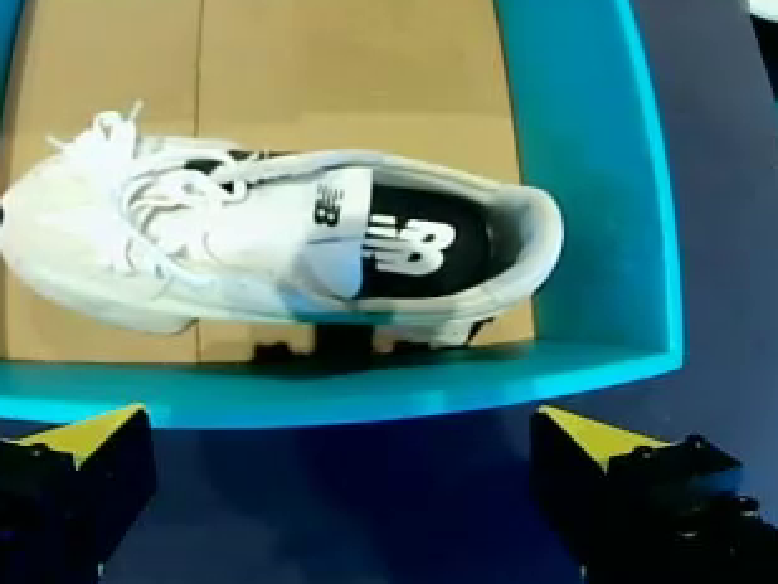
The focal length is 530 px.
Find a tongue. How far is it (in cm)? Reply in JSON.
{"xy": [293, 232], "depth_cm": 21.0}
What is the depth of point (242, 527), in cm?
28.8
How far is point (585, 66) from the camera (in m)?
0.252
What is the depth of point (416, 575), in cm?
29.2
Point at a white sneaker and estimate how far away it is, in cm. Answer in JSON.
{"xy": [159, 235], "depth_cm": 22.4}
